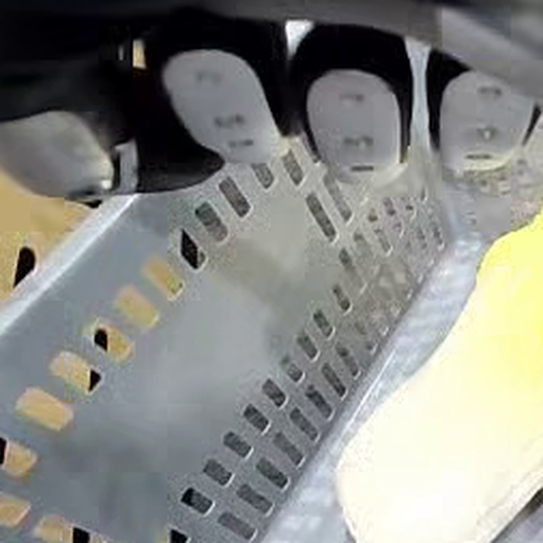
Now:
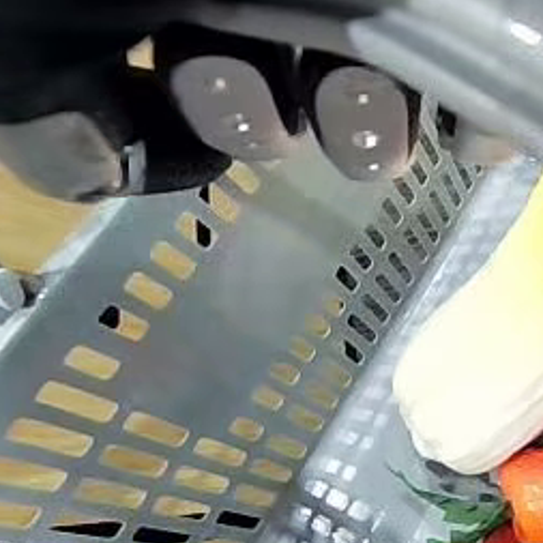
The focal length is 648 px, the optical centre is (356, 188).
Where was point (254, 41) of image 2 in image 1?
on the gripper
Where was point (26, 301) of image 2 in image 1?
moved
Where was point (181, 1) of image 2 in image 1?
on the gripper
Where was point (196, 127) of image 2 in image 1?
on the gripper
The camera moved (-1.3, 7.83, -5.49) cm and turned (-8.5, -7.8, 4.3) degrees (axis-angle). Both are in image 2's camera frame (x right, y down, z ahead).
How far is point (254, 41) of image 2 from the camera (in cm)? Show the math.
In image 1: it moves with the camera, so can't triangulate
Depth by eye ≈ 8.2 cm
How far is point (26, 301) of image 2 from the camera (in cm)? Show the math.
In image 1: it moved, so can't triangulate
Depth by eye ≈ 20.2 cm
